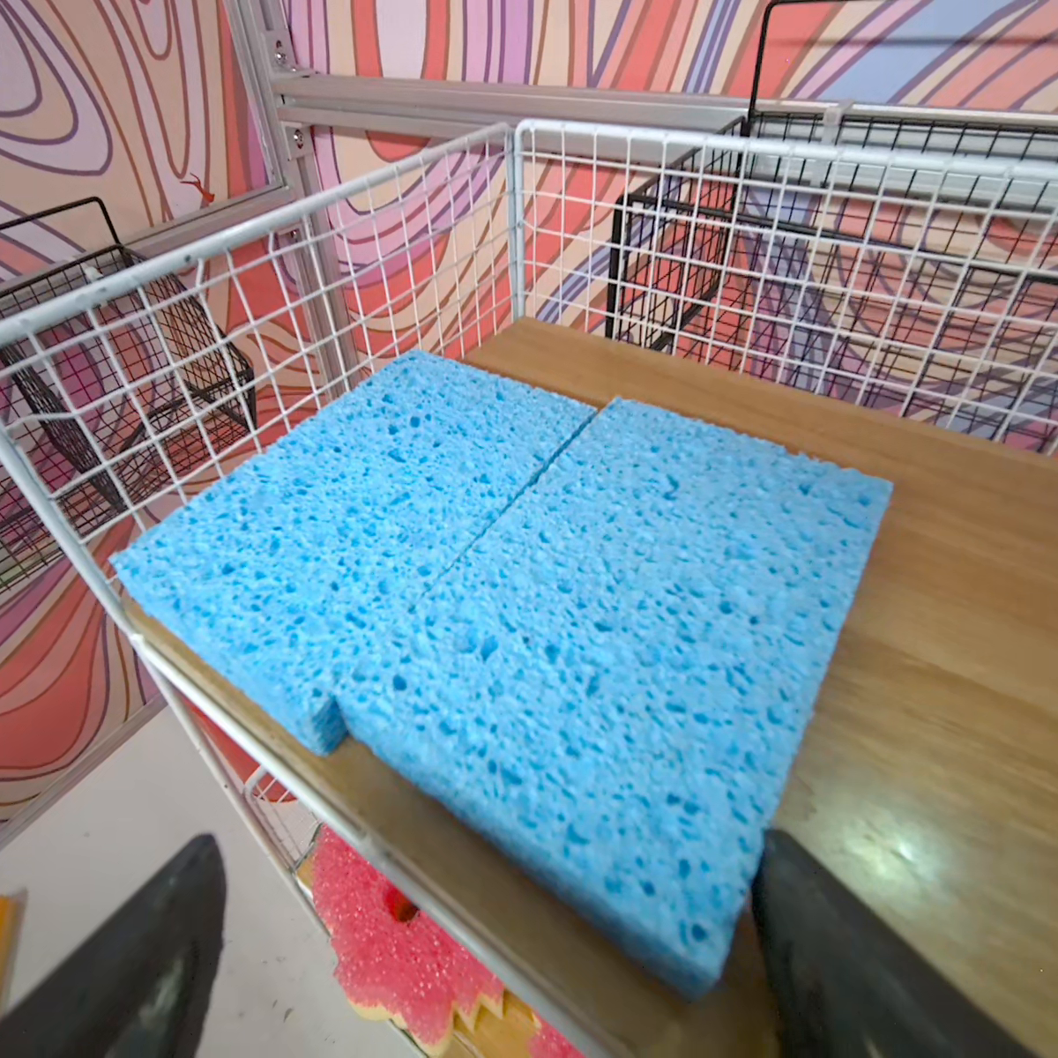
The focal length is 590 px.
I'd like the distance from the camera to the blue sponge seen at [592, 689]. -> Approximately 11.0 centimeters.
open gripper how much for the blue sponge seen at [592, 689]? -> About 7.5 centimeters across.
